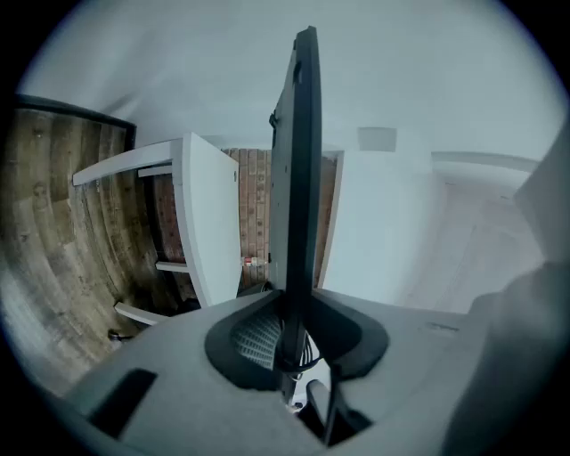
Tell me: the point at (351, 155) or the keyboard at pixel (298, 160), which is nearer the camera? Answer: the keyboard at pixel (298, 160)
Can you estimate how far the keyboard at pixel (298, 160) is from the point at (192, 289)? Answer: 1448 mm
What is the Euclidean distance between the point at (236, 168) and the point at (182, 145)? Answer: 535 mm
Is the point at (234, 274) less than 500 mm from the camera? Return a boolean. Answer: false
In this picture, how far from the camera is the point at (340, 233)? Answer: 987 mm
Given the point at (192, 289) and the point at (236, 168), return the one closer to the camera. Answer: the point at (236, 168)
Which is closest to the camera between the point at (289, 228) and the point at (182, 145)? Answer: the point at (289, 228)
